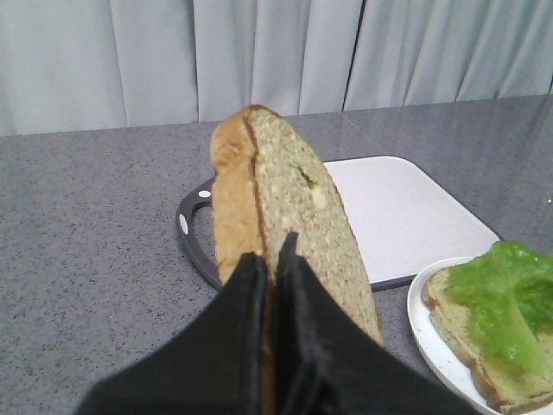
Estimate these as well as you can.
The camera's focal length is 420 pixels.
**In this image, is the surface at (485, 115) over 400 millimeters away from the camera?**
yes

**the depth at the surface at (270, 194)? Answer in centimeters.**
14.1 centimeters

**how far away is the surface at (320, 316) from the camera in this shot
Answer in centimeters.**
8.7 centimeters

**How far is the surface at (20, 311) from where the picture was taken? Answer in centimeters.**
38.4 centimeters

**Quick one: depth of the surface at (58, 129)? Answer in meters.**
0.680 meters

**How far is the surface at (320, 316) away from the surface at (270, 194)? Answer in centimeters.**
6.0 centimeters

